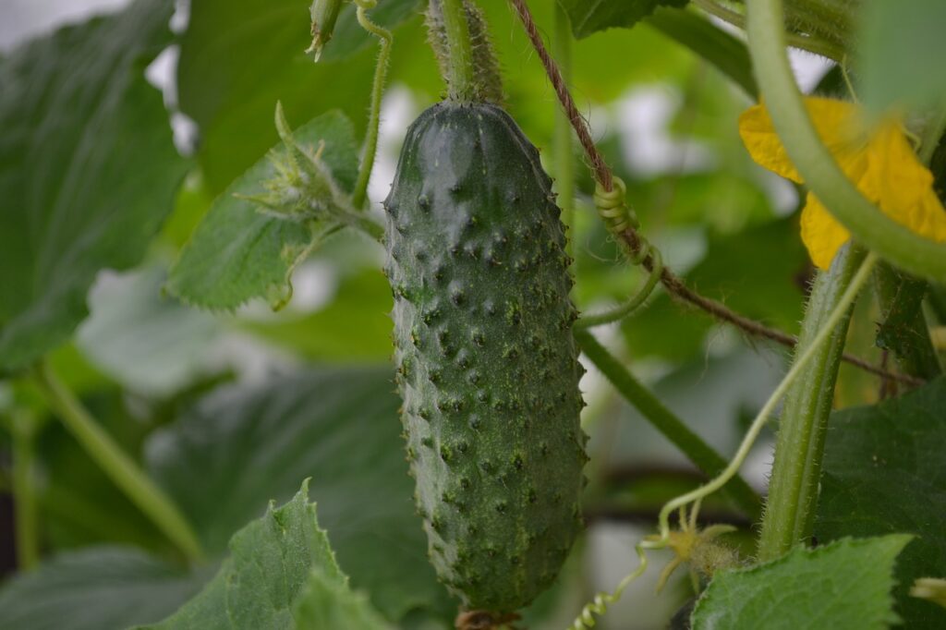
Q: What's the depth of the plant stem at pixel (806, 416) in this frame (cm)? Answer in JSON.
A: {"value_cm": 30.8}
Q: Not the length, the width: how wide is the green leaf at pixel (319, 449) (cm)? Answer in JSON.
A: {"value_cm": 11.4}
Q: Length of the cucumber at pixel (486, 356) (longest side) (cm)? Answer in JSON.
A: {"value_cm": 9.8}
Q: Width across the cucumber at pixel (486, 356), please. Use cm. Answer in JSON.
A: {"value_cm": 3.5}
